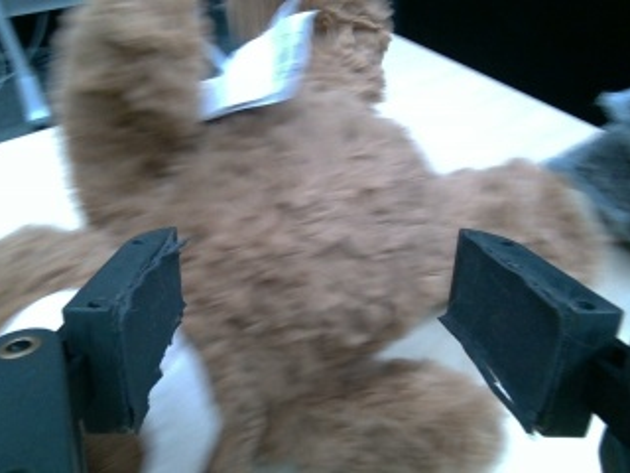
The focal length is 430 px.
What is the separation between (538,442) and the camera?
0.203m

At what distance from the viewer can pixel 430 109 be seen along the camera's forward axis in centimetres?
40.3

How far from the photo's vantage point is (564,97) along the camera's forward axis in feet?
1.890

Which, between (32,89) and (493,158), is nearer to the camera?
(493,158)

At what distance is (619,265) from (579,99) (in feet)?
1.214

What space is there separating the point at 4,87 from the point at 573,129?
79.65 inches

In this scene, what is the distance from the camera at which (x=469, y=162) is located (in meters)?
0.348

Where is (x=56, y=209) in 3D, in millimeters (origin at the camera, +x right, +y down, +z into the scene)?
(-181, -19, 284)

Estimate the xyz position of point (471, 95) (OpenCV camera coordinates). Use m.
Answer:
(0.150, -0.136, 0.424)

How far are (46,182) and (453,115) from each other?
34.6 centimetres

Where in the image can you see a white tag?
(256, 64)

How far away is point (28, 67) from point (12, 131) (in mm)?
406

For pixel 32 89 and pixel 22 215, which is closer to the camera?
pixel 22 215

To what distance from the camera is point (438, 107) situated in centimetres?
40.5

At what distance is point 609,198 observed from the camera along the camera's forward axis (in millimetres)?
275

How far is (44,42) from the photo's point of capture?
180.4cm

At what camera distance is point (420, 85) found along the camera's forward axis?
1.417 ft

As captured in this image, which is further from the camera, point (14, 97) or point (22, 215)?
point (14, 97)
